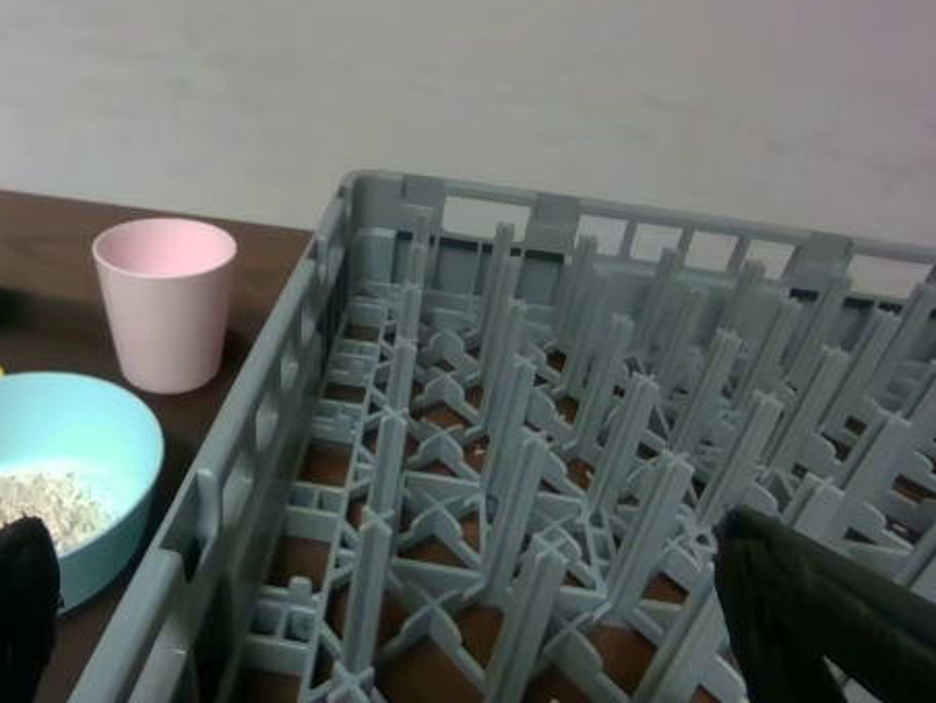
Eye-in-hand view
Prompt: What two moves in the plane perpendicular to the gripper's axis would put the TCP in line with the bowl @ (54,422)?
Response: Left 15.2 cm / down 10.2 cm.

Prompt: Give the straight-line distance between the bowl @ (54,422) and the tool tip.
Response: Roughly 27.0 cm.

